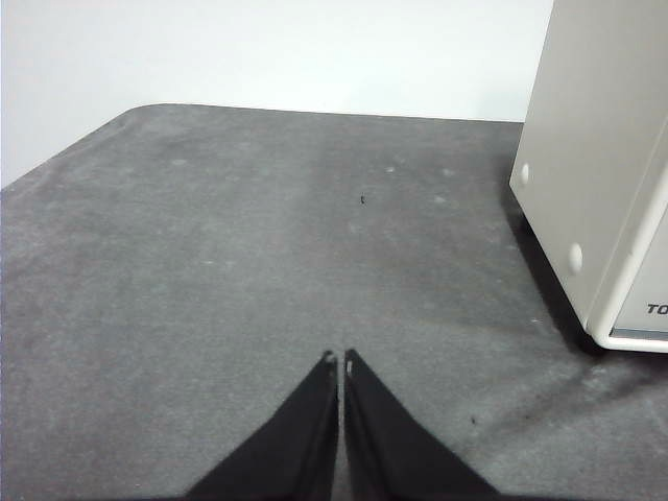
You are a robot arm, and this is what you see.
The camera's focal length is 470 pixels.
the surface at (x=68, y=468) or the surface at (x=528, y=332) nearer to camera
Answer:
surface at (x=68, y=468)
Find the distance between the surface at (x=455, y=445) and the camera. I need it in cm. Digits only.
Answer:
23.4
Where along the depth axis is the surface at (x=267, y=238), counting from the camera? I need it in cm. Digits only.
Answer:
39.6
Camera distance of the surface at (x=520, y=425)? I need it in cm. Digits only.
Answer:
24.5
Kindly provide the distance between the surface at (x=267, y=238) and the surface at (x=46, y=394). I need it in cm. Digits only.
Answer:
19.2
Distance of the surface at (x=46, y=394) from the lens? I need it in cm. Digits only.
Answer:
25.3
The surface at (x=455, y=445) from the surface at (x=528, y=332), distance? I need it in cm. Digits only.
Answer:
10.5
